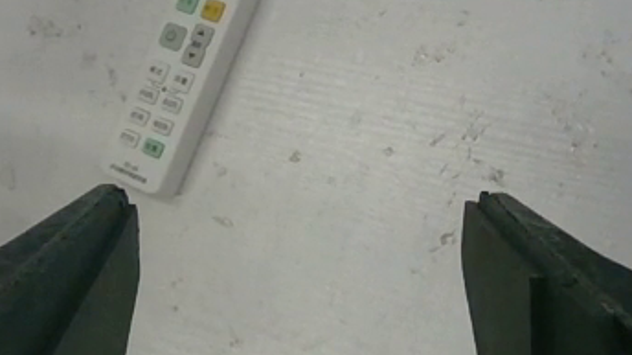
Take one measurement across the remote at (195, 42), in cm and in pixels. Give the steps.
Physical span ≈ 3.8 cm
Edges: (158, 26), (232, 58)
Apparent span = √((232 - 158)² + (58 - 26)²) = 81 px
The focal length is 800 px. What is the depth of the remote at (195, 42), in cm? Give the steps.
Distance = focal length × physical span / apparent span = 800 × 3.8 / 81 = 37.5 cm
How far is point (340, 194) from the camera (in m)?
0.358
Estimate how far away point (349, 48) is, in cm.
37.2
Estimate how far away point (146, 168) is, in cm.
36.6
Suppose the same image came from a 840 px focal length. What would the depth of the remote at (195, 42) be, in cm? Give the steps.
Distance = focal length × physical span / apparent span = 840 × 3.8 / 81 = 39.4 cm
